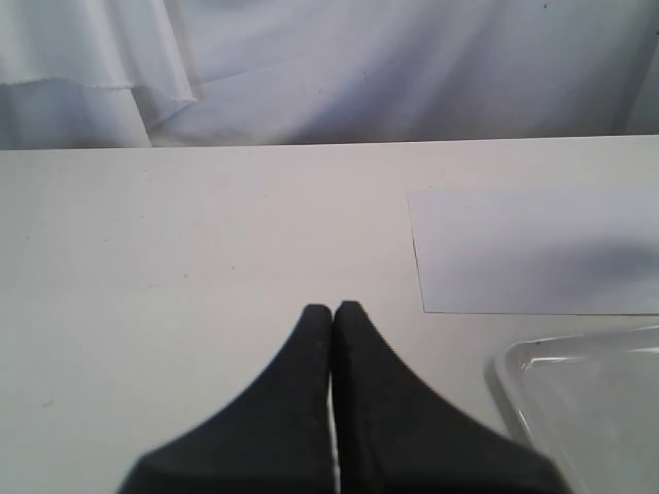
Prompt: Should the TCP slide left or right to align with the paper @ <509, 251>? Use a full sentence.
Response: To line up with the paper @ <509, 251>, the gripper must shift right.

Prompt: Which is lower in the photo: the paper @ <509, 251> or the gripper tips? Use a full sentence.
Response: The gripper tips are lower in the photo.

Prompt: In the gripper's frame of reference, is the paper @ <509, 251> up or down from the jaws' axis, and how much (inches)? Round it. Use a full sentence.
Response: For the arm to point straight at the paper @ <509, 251>, its up/down shift in the end effector's frame is 5 in down.

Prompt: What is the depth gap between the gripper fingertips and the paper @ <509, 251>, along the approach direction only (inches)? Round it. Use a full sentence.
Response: Moving straight along its axis, the tool tip reaches the level of the paper @ <509, 251> after 14 in.

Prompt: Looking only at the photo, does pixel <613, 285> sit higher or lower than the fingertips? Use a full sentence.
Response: Pixel <613, 285> is higher in the photo.

